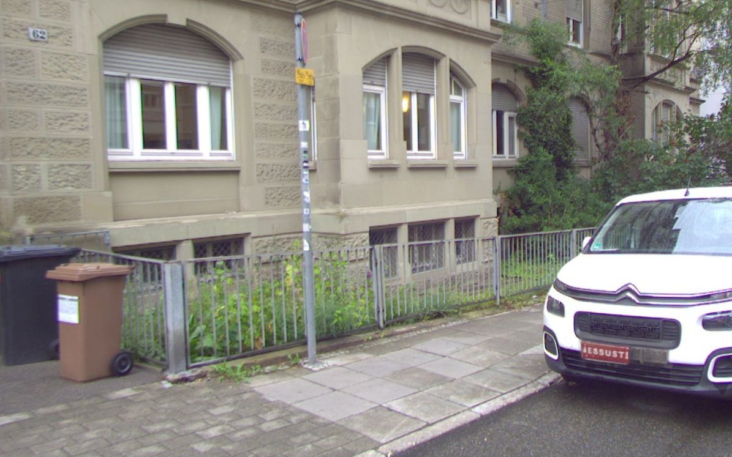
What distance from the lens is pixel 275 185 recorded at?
396 inches

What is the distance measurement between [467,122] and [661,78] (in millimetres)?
9914

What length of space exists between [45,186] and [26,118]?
800 millimetres

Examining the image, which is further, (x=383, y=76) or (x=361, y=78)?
(x=383, y=76)

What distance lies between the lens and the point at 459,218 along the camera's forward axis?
11.9 metres

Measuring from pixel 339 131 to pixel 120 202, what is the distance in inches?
131

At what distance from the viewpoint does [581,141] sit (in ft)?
58.6

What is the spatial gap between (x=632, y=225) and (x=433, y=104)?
5.66 metres

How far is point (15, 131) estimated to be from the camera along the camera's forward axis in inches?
292

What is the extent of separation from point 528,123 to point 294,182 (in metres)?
7.70

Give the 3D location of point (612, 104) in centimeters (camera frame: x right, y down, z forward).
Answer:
(643, -311, 1530)

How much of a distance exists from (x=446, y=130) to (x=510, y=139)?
4.48 m

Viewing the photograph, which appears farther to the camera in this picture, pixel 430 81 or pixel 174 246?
pixel 430 81

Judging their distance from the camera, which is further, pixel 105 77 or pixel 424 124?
pixel 424 124

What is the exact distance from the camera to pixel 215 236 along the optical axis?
30.6 ft

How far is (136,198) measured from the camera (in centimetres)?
863

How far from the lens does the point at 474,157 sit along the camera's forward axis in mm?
11999

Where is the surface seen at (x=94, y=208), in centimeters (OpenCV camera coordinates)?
(-346, -26, 808)

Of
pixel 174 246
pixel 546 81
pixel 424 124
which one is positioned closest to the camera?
pixel 174 246

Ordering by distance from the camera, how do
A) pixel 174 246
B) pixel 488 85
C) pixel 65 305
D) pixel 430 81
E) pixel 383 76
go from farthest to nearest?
pixel 488 85 → pixel 430 81 → pixel 383 76 → pixel 174 246 → pixel 65 305

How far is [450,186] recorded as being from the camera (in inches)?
455

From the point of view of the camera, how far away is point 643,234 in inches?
260

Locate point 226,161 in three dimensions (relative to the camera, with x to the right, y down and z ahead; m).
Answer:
(-2.11, -1.00, 9.51)
